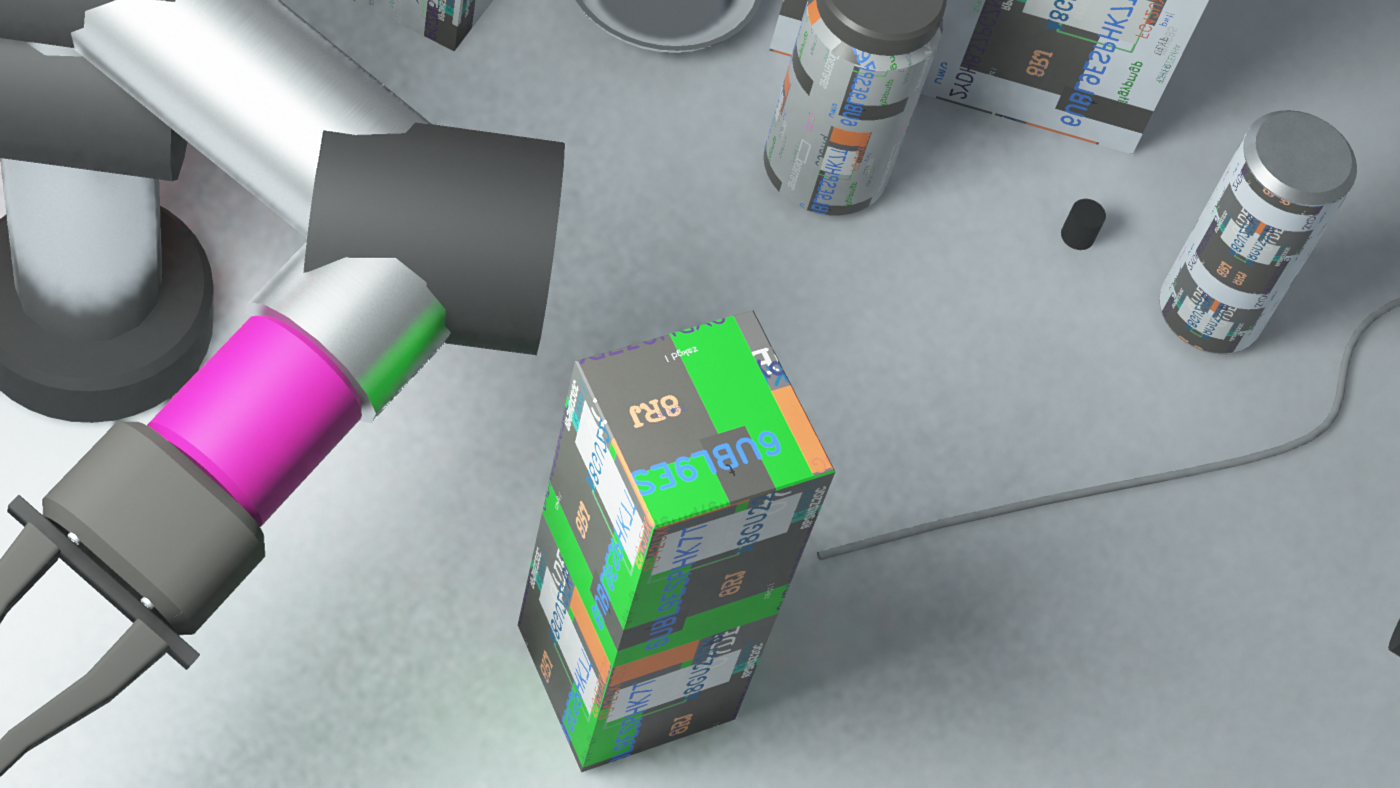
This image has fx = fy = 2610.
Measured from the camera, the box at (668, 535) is 36.9 in away.
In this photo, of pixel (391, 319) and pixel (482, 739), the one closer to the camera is pixel (391, 319).
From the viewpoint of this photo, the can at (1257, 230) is 46.9 in away.
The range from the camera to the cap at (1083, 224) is 50.5 in.
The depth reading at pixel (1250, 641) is 47.1 in.
